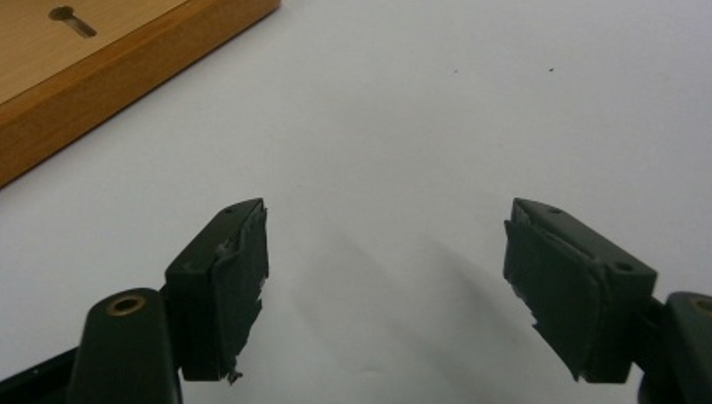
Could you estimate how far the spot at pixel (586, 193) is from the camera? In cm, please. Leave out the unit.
13.6

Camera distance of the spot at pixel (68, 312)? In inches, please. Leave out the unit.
4.4

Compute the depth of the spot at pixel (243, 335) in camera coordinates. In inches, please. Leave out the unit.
3.0

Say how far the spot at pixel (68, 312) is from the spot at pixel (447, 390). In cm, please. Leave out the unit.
11.4

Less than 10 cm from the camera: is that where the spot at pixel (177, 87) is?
No.

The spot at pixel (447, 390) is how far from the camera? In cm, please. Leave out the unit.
10.3

